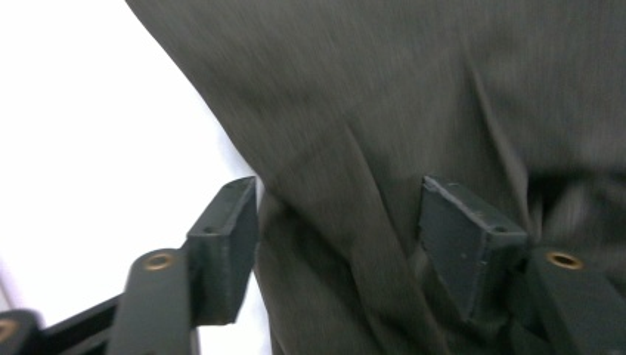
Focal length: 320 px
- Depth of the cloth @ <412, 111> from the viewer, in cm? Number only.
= 13.7
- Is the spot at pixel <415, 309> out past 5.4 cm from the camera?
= yes
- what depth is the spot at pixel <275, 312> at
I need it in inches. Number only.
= 5.2
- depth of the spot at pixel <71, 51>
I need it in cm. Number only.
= 19.2
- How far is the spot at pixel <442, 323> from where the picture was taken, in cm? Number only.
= 13.1
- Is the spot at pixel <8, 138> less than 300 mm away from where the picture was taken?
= yes
